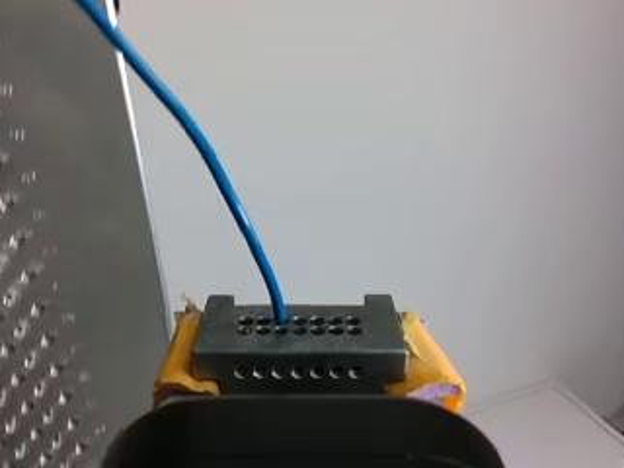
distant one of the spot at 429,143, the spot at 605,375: The spot at 605,375.
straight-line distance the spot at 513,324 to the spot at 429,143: 2 ft.
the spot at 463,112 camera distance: 4 ft.
